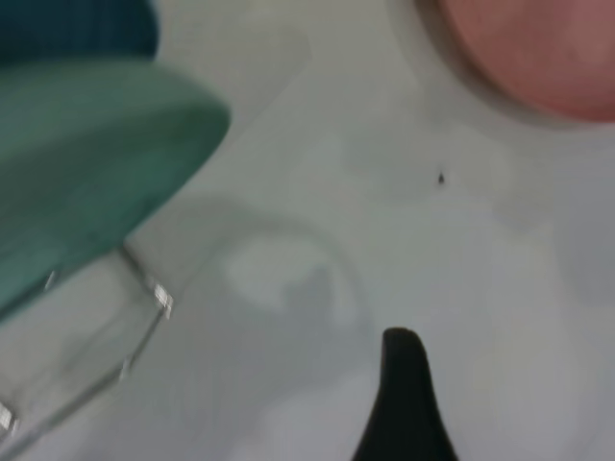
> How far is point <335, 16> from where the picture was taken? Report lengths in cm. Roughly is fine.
33 centimeters
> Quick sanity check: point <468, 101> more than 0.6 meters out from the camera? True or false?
False
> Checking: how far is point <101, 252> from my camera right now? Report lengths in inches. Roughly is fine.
11 inches
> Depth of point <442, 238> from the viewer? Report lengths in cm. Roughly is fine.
34 centimeters
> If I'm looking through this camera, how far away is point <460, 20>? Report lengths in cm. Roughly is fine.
34 centimeters
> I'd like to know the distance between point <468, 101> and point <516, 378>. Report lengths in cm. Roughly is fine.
17 centimeters
